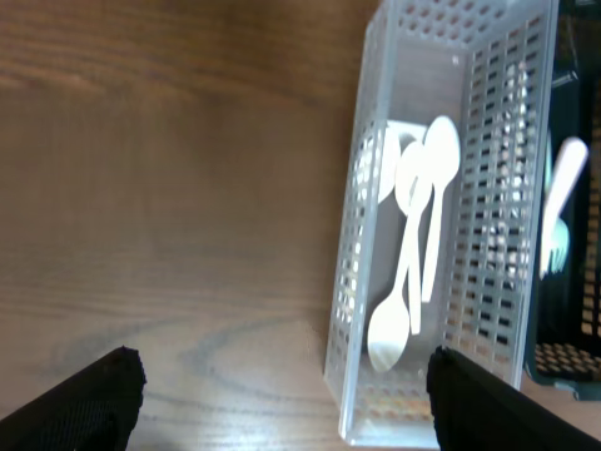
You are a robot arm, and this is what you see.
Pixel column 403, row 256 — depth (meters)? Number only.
0.370

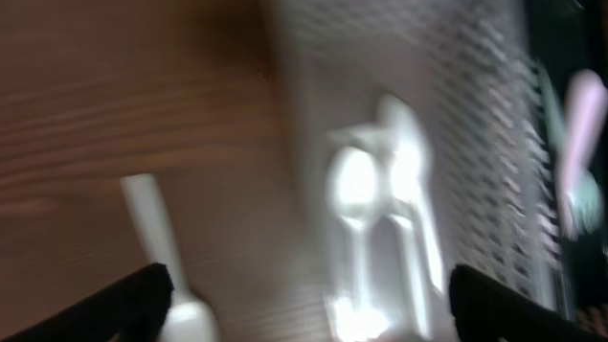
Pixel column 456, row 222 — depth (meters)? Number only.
0.263

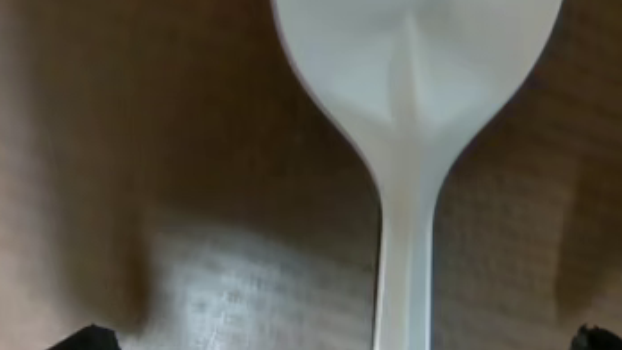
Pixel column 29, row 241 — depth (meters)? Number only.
0.099

